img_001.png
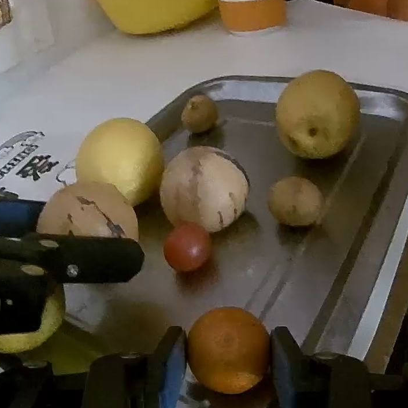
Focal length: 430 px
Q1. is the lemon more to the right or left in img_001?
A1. left

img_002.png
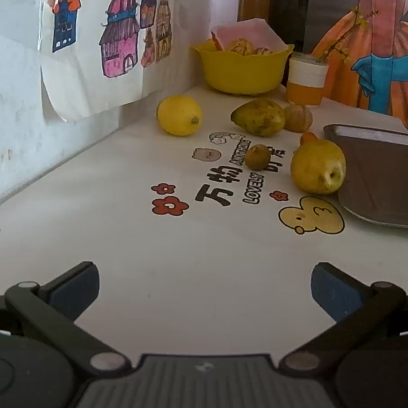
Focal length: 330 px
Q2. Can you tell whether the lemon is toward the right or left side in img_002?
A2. right

